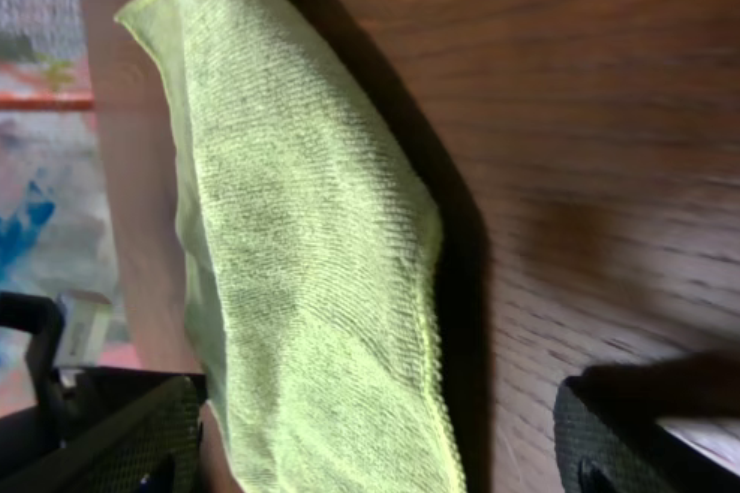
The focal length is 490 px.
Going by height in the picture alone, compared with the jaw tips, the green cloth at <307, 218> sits higher.
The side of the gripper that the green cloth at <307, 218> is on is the left.
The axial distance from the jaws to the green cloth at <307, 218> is 7.3 cm.
